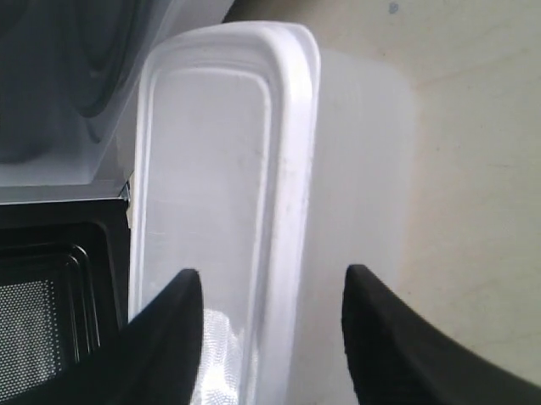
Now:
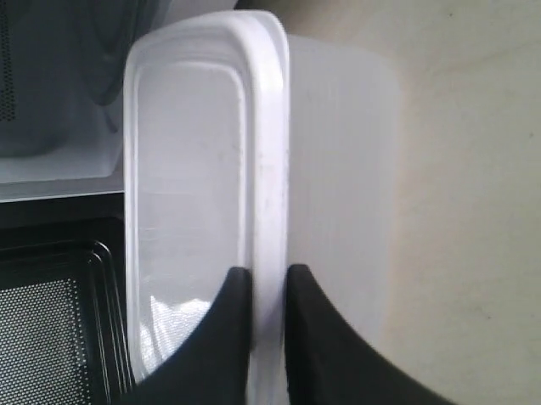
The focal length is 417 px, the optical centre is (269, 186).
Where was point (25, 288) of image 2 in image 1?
[4, 287]
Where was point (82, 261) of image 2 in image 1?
[60, 264]
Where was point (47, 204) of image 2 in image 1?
[28, 208]
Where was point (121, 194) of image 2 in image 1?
[100, 201]
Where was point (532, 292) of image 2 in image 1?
[443, 271]
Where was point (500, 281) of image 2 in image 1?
[421, 264]
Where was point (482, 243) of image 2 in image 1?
[408, 234]
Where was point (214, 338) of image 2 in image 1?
on the gripper
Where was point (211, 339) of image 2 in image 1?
on the gripper
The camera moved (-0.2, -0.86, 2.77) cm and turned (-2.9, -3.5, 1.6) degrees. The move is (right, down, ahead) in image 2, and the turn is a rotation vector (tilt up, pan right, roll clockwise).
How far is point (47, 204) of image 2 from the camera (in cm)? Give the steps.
Same point in image 1: (28, 208)
Lens distortion: small
Corrected for the turn = (28, 208) rotated by (2.9, 3.5, -1.6) degrees = (62, 193)
Shift in x = 62 − 47 = 15 px
Pixels from centre = 62 − 269 = -207 px
Depth = (focal length × move right − pixels from centre × move ahead) / shift = (417 × (-0.2) − (-207) × 2.77) / 15 = (-83.4 − (-573.39)) / 15 = 489.99 / 15 = 32.7 cm
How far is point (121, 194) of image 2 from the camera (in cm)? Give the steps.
Same point in image 1: (100, 201)
Lens distortion: small
Corrected for the turn = (100, 201) rotated by (2.9, 3.5, -1.6) degrees = (129, 184)
Shift in y = 184 − 194 = -10 px
Pixels from centre = 184 − 186 = -2 px
Depth = (focal length × move down − pixels from centre × move ahead) / shift = (417 × (-0.86) − (-2) × 2.77) / (-10) = (-358.62 − (-5.54)) / (-10) = -353.08 / (-10) = 35.3 cm
